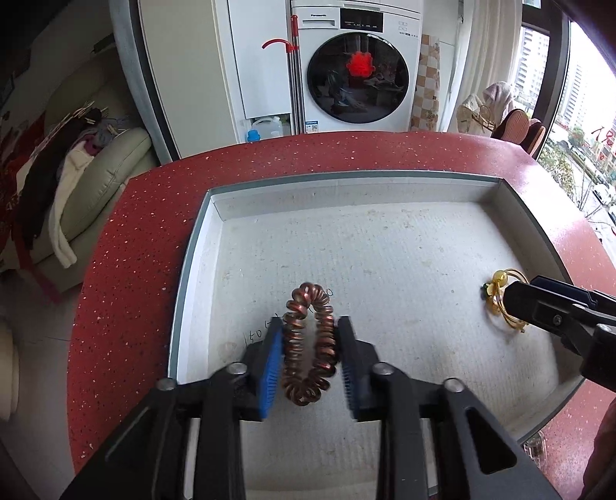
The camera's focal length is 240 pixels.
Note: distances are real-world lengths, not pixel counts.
Please determine how far apart point [418, 128] and point [440, 134] are. -> 41.4 inches.
which one closer to camera, point [337, 201] or point [183, 191]? -> Point [337, 201].
distance from camera to point [333, 111]? -> 38.4 inches.
Answer this for the image: point [418, 128] closer to the camera than point [121, 259]? -> No.
